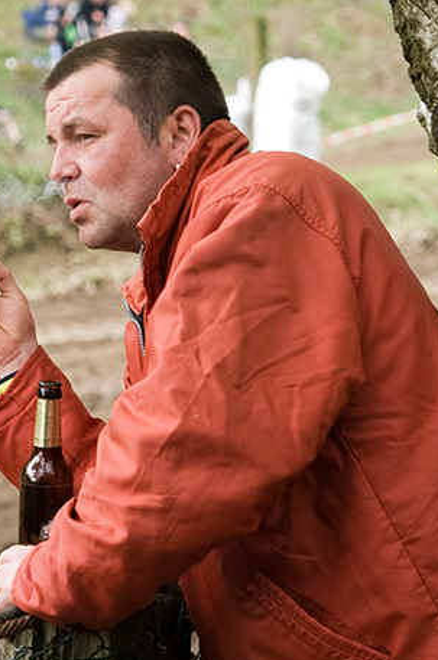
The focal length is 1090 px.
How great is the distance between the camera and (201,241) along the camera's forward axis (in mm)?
1460

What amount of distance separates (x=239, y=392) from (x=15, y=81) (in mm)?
14849

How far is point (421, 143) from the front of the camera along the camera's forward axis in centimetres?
1598

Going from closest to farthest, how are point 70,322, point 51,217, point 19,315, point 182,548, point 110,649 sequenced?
point 182,548 → point 110,649 → point 19,315 → point 70,322 → point 51,217

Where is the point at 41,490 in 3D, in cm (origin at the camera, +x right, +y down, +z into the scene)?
(-32, 29, 200)

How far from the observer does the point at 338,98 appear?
1853 centimetres

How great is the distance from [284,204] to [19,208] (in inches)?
384

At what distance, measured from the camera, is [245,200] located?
150 cm

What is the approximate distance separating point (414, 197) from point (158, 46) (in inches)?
447

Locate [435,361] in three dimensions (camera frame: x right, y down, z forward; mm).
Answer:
(318, 45, 1628)

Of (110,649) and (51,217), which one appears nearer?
(110,649)

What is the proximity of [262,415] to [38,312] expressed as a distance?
837cm

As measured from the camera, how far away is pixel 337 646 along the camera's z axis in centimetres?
160

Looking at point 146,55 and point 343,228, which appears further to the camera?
point 146,55

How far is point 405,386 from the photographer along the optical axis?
158cm

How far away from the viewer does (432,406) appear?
160 centimetres

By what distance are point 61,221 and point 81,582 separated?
32.3 feet

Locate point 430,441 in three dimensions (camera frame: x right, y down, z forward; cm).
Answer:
(30, 16, 159)

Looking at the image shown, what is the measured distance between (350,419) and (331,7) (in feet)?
68.4

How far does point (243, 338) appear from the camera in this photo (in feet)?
4.71

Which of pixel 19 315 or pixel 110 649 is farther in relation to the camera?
pixel 19 315

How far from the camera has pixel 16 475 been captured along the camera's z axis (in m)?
2.14

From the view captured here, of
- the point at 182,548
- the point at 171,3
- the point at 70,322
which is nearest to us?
the point at 182,548
